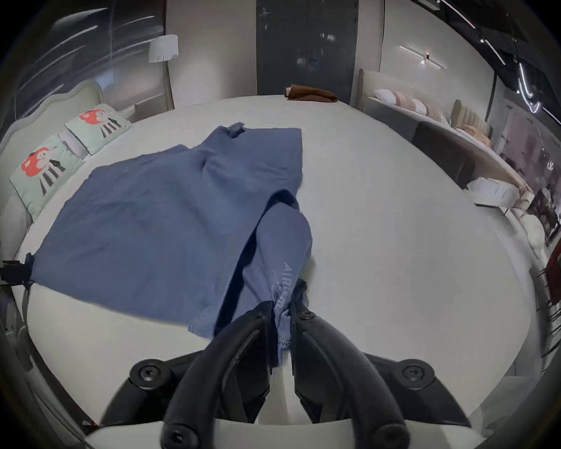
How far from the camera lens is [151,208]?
18.6cm

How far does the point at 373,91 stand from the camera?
6.167 feet

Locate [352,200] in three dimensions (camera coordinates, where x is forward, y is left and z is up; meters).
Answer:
(0.207, -0.090, 0.031)

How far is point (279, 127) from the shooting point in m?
0.396

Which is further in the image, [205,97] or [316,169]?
[205,97]

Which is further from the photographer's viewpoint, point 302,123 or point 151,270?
point 302,123

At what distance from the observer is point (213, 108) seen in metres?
0.701

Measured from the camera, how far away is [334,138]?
357 mm

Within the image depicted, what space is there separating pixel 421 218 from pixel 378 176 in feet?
0.326

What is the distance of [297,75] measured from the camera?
6.517 feet

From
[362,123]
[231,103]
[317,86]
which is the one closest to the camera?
[362,123]

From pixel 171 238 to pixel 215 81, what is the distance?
2.894 metres

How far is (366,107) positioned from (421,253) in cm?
276.5

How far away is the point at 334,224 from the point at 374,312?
0.315 feet

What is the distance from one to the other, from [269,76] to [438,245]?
288.3 centimetres

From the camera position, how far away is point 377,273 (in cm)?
14.1

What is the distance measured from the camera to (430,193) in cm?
22.9

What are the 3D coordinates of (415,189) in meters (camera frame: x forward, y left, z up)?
(0.233, -0.226, 0.060)

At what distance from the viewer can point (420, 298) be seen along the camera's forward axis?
119mm

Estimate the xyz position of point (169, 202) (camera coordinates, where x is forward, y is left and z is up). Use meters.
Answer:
(0.192, 0.139, 0.028)

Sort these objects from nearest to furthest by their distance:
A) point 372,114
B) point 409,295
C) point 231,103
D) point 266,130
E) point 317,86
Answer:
1. point 409,295
2. point 266,130
3. point 231,103
4. point 372,114
5. point 317,86

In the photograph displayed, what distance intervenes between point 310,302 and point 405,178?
275 mm

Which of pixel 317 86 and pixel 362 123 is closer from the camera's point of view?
pixel 362 123
